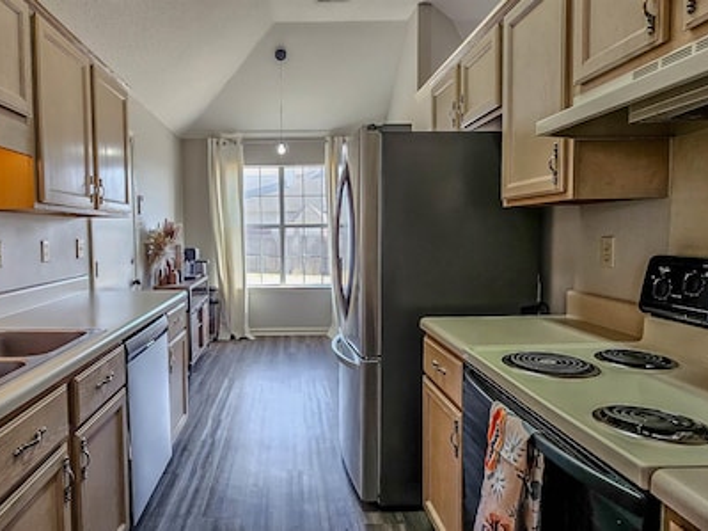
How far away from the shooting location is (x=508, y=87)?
217cm

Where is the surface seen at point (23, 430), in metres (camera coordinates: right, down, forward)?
(-0.76, 0.38, 1.17)

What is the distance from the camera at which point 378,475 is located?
2.44 m

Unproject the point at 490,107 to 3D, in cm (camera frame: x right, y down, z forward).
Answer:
(58, -68, 243)

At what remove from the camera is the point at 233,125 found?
19.7ft

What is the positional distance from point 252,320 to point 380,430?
419cm

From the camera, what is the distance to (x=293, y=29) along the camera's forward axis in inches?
193

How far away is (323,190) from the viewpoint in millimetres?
6381

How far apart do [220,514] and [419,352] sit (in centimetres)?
113

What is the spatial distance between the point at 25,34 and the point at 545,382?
1919 mm

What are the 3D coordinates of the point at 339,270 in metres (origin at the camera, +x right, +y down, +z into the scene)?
(-0.08, 0.03, 2.78)

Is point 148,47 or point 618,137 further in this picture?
point 148,47

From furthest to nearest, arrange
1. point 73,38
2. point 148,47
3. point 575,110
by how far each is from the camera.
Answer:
point 148,47 → point 73,38 → point 575,110

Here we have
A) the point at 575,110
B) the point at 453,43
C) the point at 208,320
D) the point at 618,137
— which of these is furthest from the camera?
the point at 208,320

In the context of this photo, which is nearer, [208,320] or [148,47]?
[148,47]

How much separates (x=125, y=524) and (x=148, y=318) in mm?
806

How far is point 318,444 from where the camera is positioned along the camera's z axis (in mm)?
3151

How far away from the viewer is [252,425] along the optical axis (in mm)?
3447

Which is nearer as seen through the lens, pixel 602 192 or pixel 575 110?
pixel 575 110

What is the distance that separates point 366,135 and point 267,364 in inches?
124

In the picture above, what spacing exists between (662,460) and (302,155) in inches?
225

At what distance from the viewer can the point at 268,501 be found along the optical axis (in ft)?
8.12

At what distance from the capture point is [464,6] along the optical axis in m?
4.06
